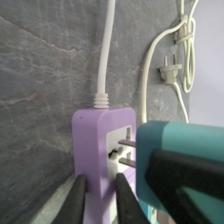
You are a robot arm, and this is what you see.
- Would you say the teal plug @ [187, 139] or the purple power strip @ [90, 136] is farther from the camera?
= purple power strip
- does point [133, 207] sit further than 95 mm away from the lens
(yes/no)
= No.
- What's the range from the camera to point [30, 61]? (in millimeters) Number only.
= 75
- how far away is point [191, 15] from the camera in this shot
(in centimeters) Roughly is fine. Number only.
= 29
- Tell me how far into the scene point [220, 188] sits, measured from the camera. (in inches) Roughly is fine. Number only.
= 2
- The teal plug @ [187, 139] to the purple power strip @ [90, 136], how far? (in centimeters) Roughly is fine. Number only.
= 5
